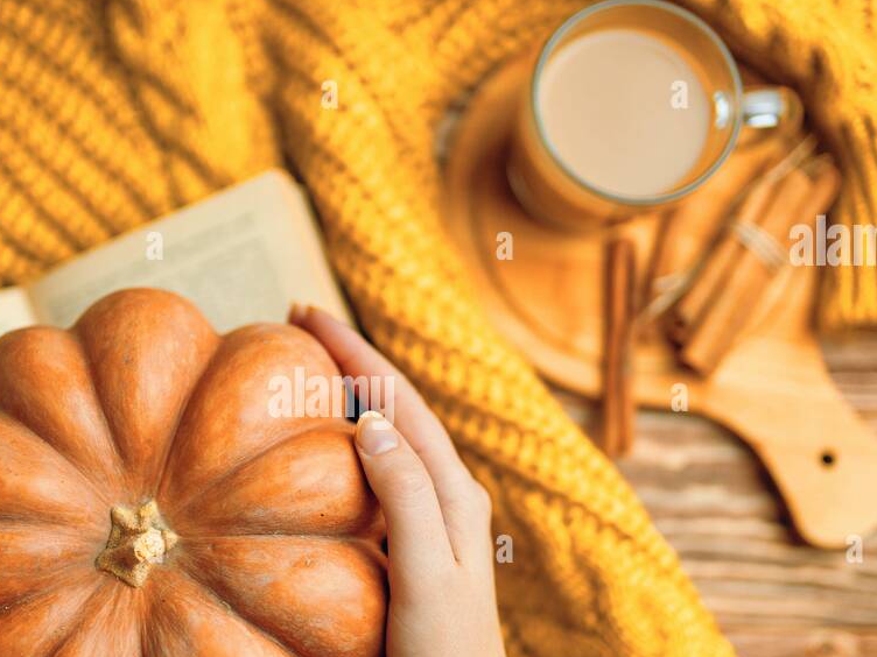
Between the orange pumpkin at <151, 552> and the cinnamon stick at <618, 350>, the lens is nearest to the orange pumpkin.
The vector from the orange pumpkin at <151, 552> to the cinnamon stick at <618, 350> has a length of 235 millimeters.
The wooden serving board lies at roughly 567 millimeters from the camera.
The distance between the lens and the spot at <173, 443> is 445 millimeters.
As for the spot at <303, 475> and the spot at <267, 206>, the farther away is the spot at <267, 206>.
